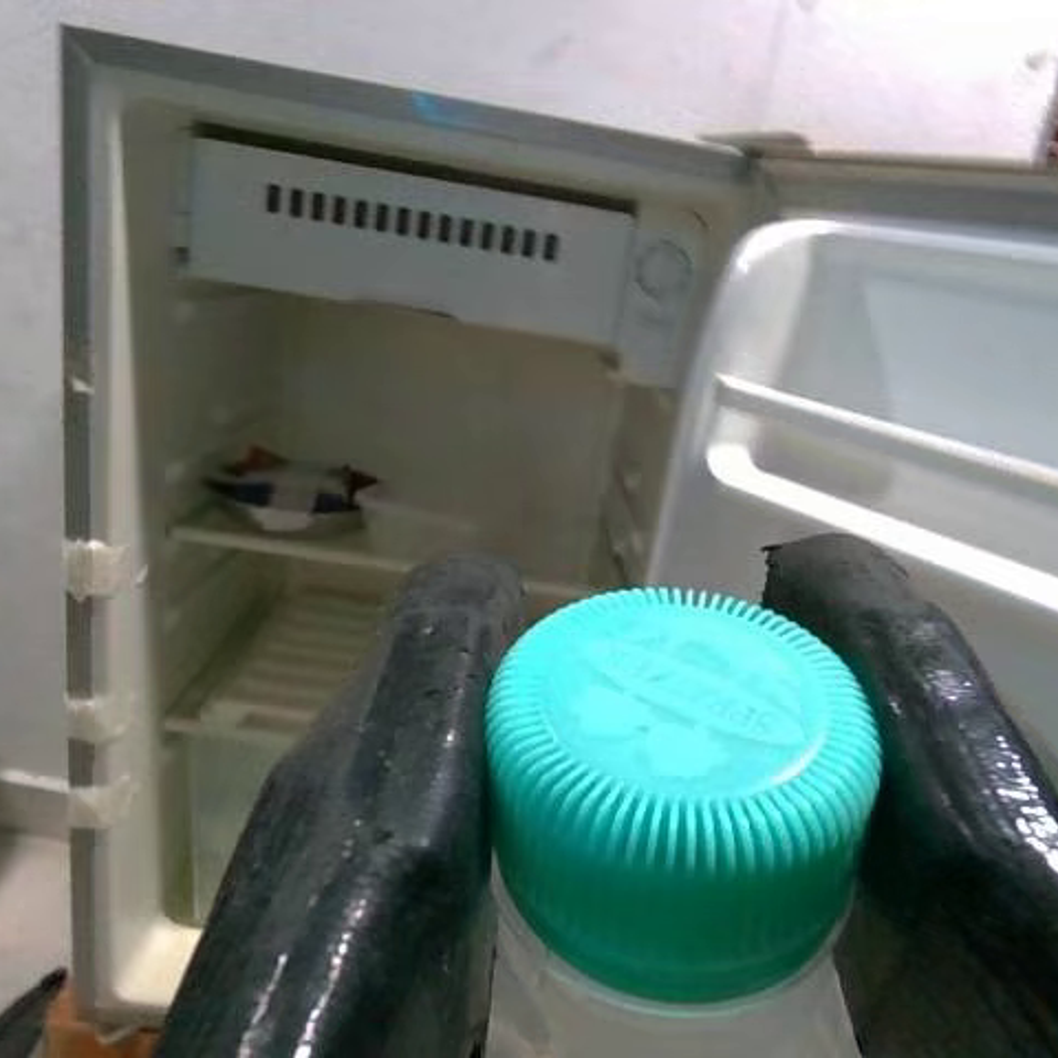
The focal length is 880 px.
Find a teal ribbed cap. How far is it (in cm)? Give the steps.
Location: (684, 743)
Endpoints: (683, 591), (683, 999)
Apparent span = 999 - 591 = 408 px
Real span ~ 3.3 cm
Depth = focal length * real span / apparent span = 880 * 3.3 / 408 = 7.1 cm
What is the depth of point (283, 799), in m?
0.062
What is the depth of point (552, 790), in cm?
6.3
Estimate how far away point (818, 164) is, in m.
0.482
